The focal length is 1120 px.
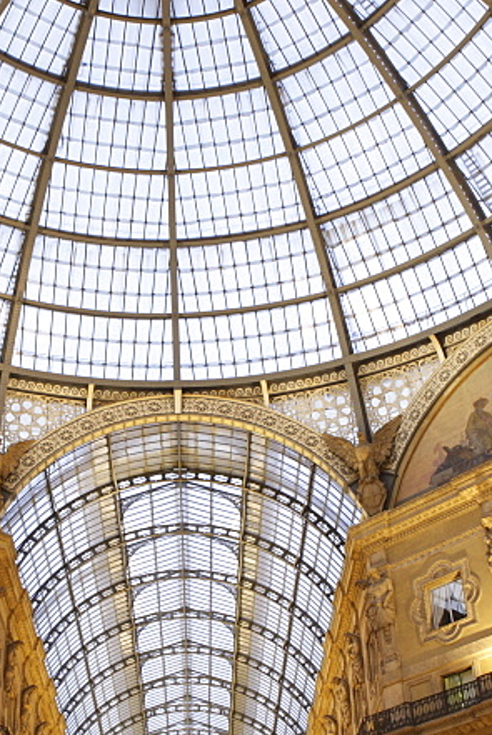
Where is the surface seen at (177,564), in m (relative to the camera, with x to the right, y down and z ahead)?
(-3.64, 10.52, 58.69)

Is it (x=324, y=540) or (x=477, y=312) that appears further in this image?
(x=324, y=540)

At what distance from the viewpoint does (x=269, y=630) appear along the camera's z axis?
62.0 m

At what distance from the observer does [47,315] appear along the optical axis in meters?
42.3

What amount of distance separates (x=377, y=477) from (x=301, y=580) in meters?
18.0

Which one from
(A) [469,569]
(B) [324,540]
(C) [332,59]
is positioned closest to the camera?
(A) [469,569]

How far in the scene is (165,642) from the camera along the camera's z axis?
66360mm

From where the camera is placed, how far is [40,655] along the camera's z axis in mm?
43073

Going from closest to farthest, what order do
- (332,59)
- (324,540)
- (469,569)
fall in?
(469,569)
(332,59)
(324,540)

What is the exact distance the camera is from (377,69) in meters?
39.6

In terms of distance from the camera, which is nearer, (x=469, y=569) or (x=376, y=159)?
(x=469, y=569)

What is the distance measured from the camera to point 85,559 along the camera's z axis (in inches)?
2090

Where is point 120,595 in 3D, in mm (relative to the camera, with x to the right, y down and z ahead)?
(-6757, 12370, 59187)

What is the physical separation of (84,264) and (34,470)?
28.4 feet

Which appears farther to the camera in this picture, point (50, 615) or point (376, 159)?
point (50, 615)

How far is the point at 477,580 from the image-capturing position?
3383 centimetres

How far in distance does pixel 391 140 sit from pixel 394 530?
14.0 meters

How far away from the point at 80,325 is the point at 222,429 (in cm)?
690

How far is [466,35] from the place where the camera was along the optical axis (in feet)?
126

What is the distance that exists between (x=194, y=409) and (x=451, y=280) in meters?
10.4

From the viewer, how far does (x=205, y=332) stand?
43.9 metres

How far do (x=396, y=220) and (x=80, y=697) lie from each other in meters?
37.1

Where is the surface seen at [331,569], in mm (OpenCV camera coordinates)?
(3898, 9299, 50944)
